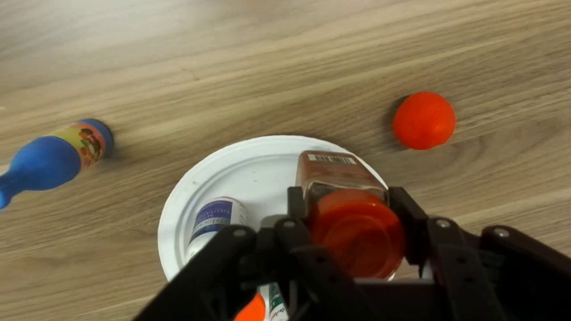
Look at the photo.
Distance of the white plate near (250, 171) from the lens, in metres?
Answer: ~0.285 m
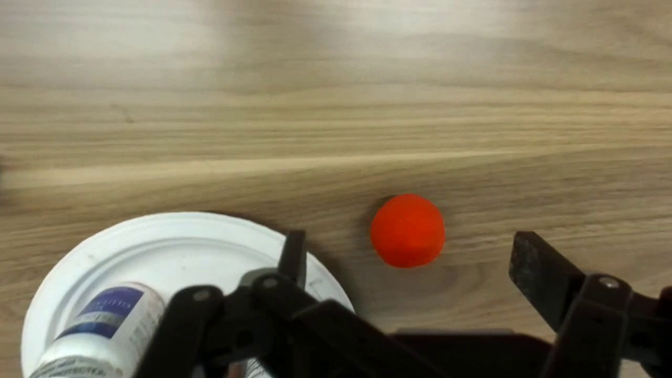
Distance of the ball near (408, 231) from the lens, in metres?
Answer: ~0.214 m
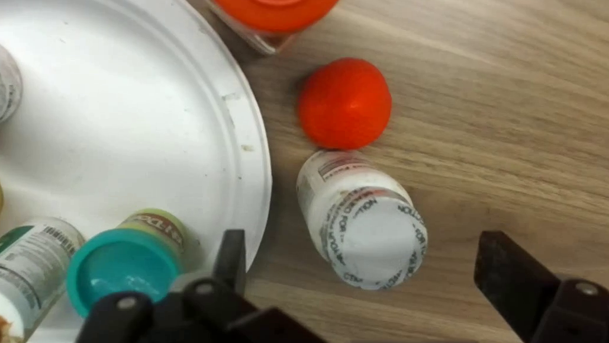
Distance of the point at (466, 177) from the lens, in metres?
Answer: ~0.258 m
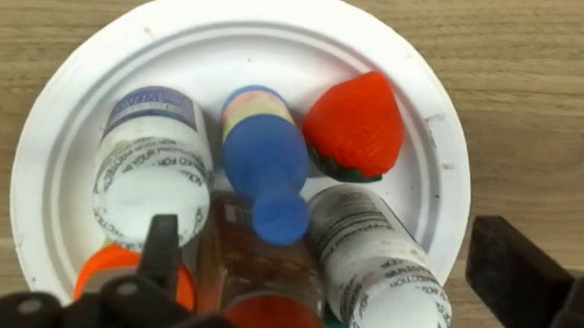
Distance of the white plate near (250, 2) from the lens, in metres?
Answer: ~0.226 m
